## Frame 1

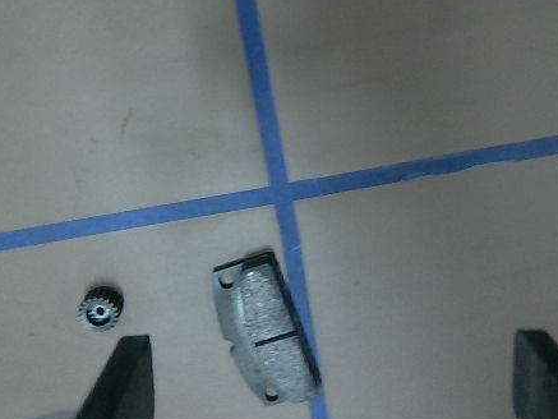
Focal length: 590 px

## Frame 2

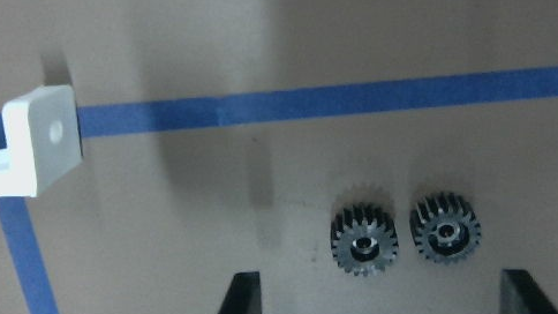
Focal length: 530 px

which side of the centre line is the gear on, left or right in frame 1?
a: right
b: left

b: left

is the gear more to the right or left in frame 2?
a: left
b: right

b: right

